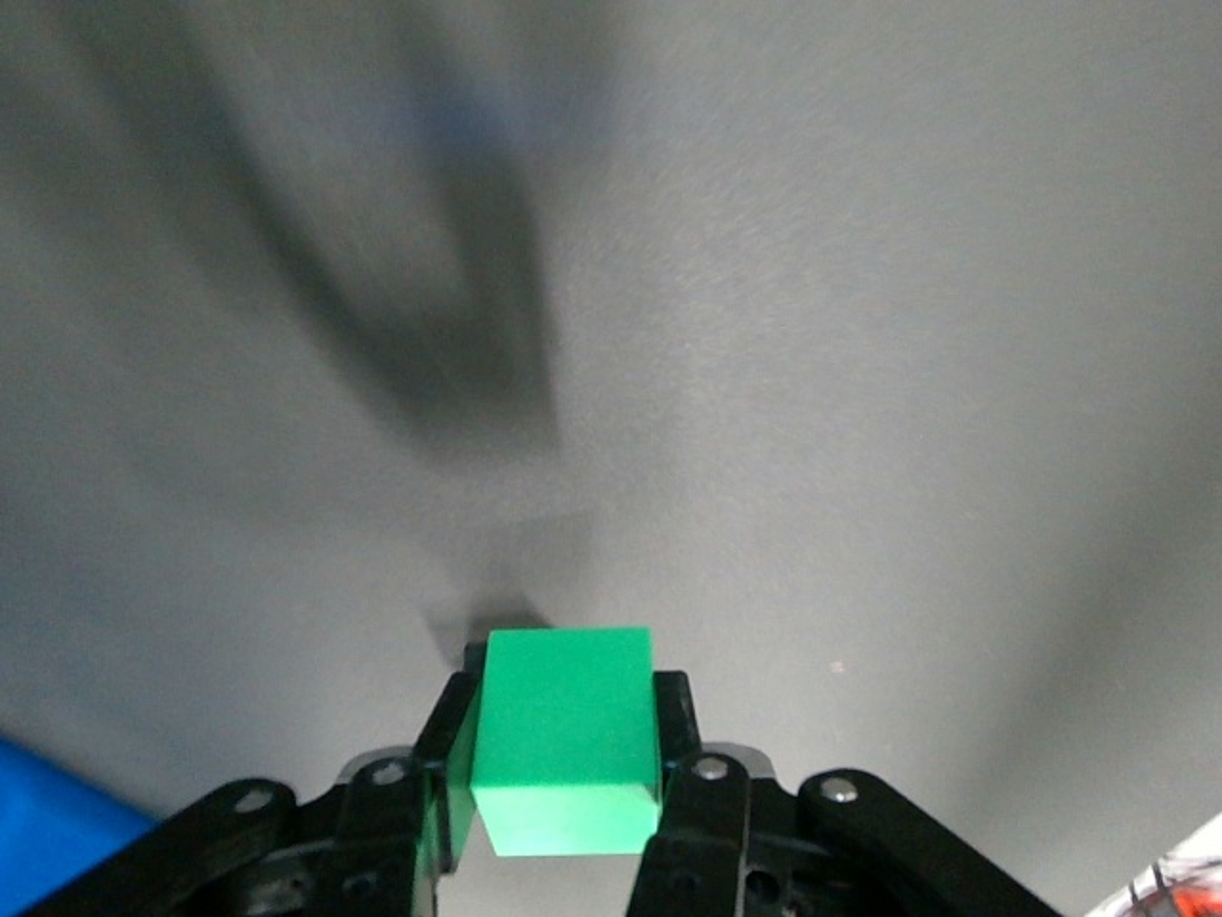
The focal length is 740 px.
- the green cube grip opening: 0.034 m
- the green cube depth value: 0.133 m
